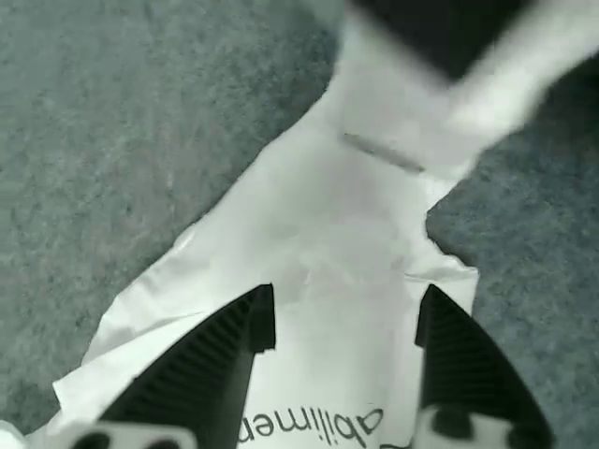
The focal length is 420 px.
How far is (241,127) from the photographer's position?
0.271 metres

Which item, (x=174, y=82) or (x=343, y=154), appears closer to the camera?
(x=343, y=154)

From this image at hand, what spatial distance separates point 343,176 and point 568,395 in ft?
0.564

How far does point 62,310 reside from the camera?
27.5 cm

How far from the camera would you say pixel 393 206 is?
242 mm

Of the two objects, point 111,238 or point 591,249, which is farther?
point 111,238

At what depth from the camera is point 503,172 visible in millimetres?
246

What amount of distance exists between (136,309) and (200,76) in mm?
156

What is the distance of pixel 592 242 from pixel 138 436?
9.99 inches

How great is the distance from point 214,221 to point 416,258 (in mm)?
123

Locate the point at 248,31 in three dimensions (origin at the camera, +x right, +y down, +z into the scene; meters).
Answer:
(-0.032, -0.127, 0.277)

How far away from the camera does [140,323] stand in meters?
0.264

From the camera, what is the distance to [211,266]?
0.850ft

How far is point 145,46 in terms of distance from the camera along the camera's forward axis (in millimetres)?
286

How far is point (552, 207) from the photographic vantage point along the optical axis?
24.1 cm

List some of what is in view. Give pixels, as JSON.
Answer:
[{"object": "white shirt", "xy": [328, 243]}]

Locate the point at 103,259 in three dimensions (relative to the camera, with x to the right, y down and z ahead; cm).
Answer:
(-12.6, 2.2, 27.5)
